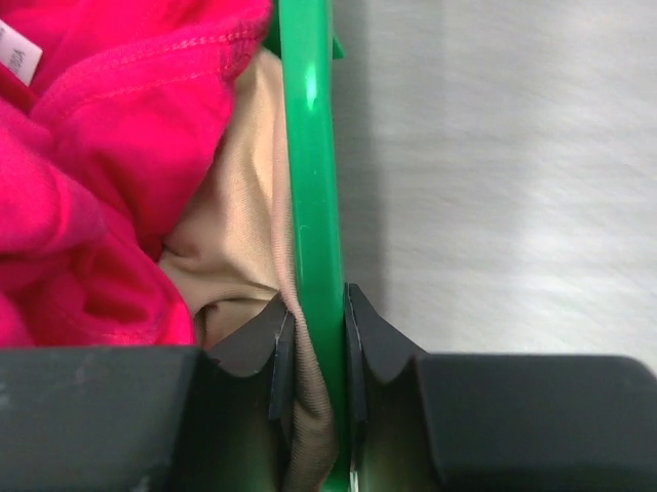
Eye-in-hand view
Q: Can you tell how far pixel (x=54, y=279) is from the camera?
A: ~4.1 inches
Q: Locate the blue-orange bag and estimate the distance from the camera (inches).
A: not found
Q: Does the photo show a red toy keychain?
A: no
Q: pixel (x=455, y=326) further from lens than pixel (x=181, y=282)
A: yes
